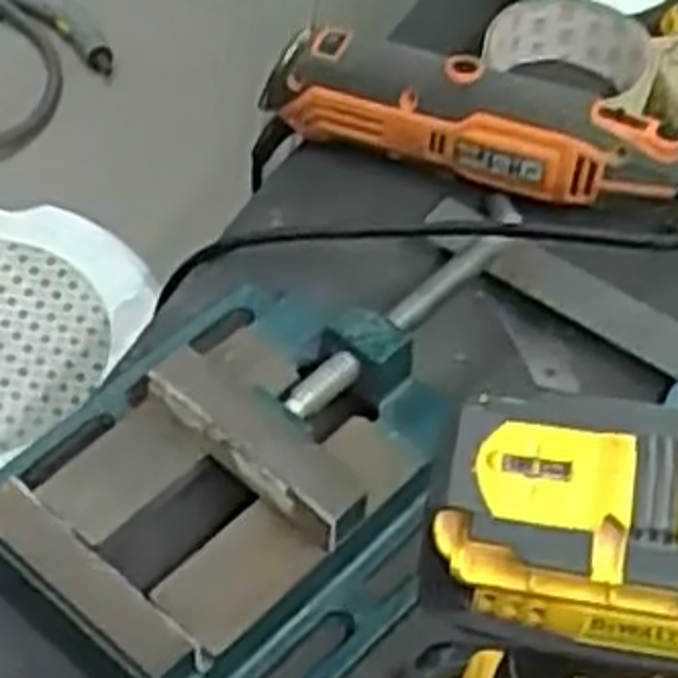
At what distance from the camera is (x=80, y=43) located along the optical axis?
1874 mm

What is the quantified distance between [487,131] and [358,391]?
0.15m

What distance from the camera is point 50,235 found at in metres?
1.05

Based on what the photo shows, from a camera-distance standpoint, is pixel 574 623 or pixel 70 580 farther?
pixel 70 580

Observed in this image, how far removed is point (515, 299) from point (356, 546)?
0.530 feet

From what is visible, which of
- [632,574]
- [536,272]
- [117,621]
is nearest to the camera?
[632,574]

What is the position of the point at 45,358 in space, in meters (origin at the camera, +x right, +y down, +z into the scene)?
(-0.225, 0.015, 0.977)

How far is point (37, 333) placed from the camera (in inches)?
38.84

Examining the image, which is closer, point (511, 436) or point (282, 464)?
point (511, 436)

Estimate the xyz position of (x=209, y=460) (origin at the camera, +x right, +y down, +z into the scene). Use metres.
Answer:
(-0.052, 0.049, 0.514)

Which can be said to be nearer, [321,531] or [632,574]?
[632,574]

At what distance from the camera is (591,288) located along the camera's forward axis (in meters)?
0.59

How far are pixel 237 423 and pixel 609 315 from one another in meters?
0.19

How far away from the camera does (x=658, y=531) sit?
0.967 ft

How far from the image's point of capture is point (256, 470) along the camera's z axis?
1.617 feet

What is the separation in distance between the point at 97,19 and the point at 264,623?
1.52m

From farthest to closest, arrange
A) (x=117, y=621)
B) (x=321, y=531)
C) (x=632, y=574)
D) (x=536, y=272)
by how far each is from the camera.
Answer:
1. (x=536, y=272)
2. (x=321, y=531)
3. (x=117, y=621)
4. (x=632, y=574)

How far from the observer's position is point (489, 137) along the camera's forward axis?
608 mm

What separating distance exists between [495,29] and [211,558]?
12.82 inches

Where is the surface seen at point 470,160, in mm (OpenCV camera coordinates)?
(62, -83, 623)

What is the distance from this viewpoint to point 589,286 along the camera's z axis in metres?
0.59

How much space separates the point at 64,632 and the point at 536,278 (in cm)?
26.3

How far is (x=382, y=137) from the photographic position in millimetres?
636
